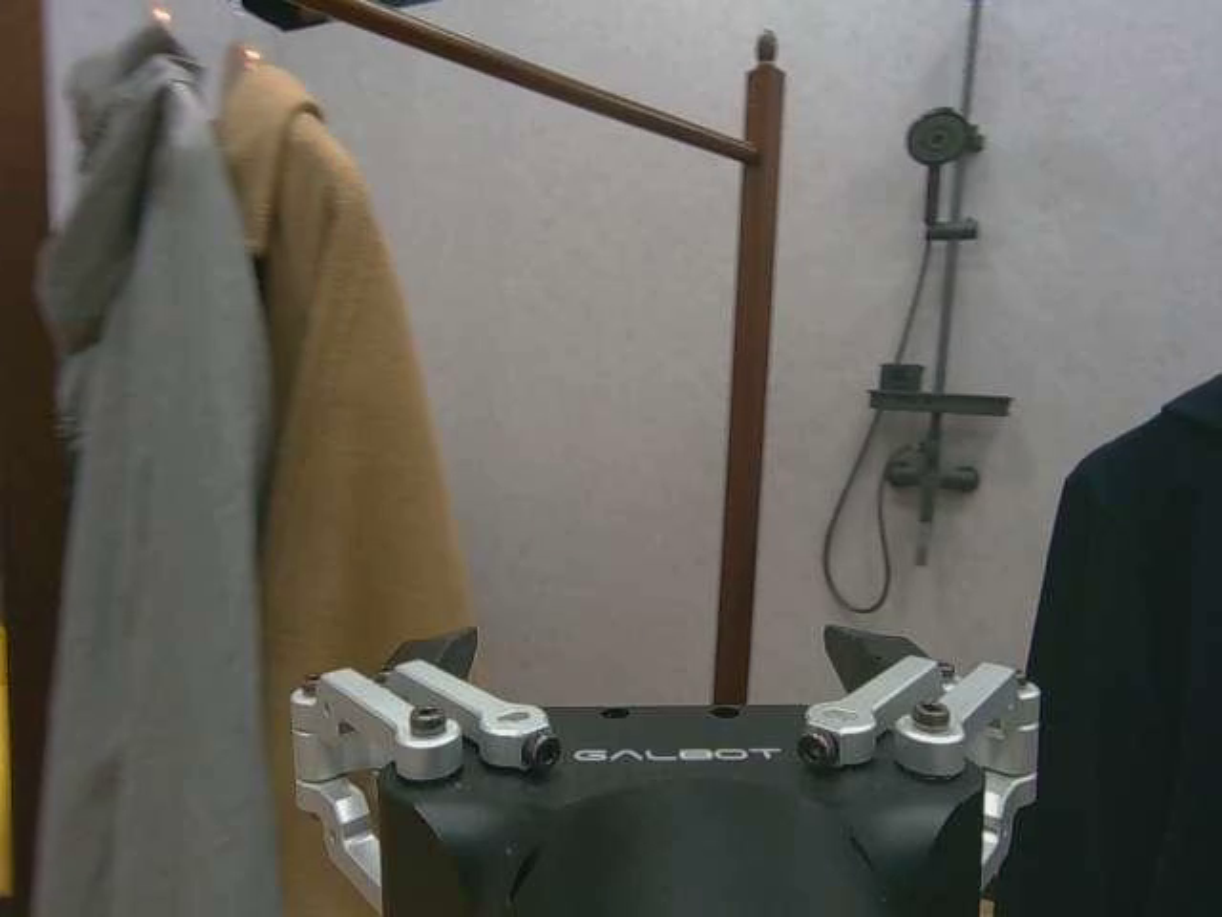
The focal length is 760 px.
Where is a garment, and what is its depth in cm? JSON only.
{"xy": [363, 562], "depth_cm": 40.9}
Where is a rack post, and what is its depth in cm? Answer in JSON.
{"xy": [766, 81], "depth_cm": 94.0}
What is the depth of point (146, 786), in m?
0.350
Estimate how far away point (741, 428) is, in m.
0.956
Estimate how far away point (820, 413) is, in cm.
177.7
